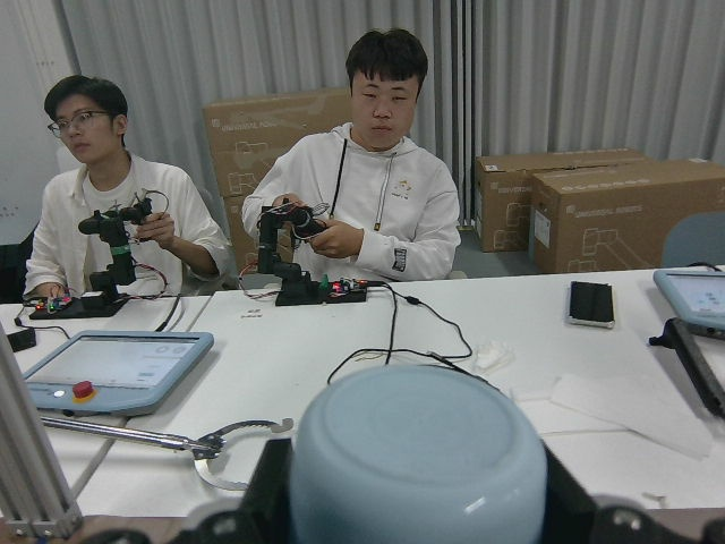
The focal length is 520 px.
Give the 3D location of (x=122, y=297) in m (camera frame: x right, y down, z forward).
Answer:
(-0.553, 0.065, 1.178)

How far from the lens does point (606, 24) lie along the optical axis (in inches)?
112.87

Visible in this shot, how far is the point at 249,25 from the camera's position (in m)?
2.852

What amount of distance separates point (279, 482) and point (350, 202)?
1271 millimetres

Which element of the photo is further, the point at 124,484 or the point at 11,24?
the point at 11,24

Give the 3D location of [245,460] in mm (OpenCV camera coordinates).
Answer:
(-171, 265, 724)

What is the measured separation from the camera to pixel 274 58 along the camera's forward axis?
114.95 inches

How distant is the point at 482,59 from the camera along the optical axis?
2900 mm

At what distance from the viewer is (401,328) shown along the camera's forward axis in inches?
39.56

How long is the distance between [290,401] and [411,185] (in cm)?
76.4

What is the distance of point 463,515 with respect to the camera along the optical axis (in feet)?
0.325

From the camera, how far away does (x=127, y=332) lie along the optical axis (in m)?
0.991

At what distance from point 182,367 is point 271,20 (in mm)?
2490

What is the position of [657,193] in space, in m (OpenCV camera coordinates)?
(1.347, -0.352, 2.441)

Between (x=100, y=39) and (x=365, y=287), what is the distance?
103.99 inches

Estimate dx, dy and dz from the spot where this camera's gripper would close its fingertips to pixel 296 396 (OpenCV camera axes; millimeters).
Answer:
(-127, 144, 680)

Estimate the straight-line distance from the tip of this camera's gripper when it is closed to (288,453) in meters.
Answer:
0.038

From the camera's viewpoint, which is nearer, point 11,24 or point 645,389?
point 645,389

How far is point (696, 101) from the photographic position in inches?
118.79

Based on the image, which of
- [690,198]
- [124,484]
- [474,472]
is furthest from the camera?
[690,198]

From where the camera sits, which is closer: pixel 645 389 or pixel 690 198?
pixel 645 389

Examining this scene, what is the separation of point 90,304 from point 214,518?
1.178 m

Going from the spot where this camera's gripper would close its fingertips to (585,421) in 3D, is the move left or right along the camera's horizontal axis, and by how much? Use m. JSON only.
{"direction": "right", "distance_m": 0.294}

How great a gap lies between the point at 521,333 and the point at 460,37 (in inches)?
92.63

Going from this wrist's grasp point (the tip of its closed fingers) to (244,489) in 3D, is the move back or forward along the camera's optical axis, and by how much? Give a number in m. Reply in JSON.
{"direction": "forward", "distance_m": 0.510}

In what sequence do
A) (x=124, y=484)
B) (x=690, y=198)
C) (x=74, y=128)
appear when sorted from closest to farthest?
(x=124, y=484) → (x=74, y=128) → (x=690, y=198)

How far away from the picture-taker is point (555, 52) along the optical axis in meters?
2.916
